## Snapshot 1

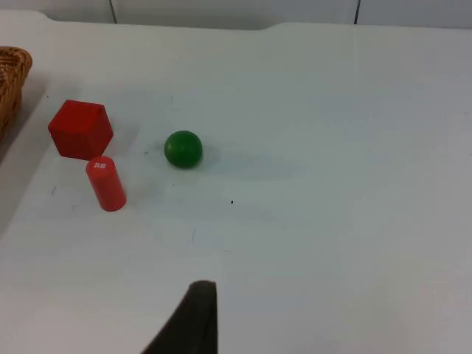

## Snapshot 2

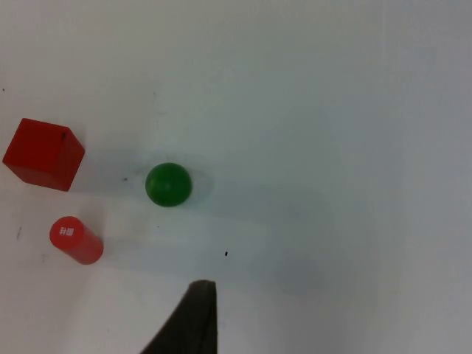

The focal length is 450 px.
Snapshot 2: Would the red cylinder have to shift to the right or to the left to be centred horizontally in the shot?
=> right
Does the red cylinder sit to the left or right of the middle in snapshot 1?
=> left
